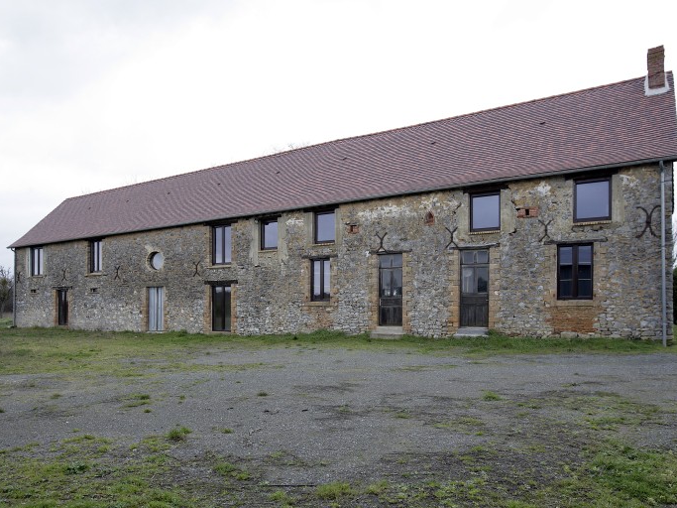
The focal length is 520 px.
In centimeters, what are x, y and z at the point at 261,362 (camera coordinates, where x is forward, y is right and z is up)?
(1193, -178, -250)

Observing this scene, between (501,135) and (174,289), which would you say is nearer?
(501,135)

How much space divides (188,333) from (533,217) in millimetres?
14027

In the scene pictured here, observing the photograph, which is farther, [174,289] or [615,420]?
[174,289]

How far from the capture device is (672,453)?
4700 mm

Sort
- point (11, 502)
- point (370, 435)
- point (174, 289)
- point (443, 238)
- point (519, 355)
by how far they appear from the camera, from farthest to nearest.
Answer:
1. point (174, 289)
2. point (443, 238)
3. point (519, 355)
4. point (370, 435)
5. point (11, 502)

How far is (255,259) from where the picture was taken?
1991cm

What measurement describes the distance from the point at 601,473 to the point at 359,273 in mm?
13488

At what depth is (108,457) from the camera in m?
4.79

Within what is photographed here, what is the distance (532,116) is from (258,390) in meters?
14.3

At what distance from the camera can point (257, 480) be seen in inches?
166

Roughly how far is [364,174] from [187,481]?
1589 centimetres

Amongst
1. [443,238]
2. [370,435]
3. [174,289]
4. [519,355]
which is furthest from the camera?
[174,289]

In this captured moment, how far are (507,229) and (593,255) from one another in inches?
91.5

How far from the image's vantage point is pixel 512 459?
462cm

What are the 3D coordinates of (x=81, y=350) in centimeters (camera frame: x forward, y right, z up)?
(1547, -775, -292)

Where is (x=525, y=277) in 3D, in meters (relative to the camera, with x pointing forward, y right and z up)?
(14.93, 5.31, -0.66)

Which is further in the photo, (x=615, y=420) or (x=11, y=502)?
(x=615, y=420)

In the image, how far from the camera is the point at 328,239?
1858 centimetres

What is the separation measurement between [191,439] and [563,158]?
1324cm

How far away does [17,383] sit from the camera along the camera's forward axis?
30.7 ft

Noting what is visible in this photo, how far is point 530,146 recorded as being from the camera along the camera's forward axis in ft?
53.7

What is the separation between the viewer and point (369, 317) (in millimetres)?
17319
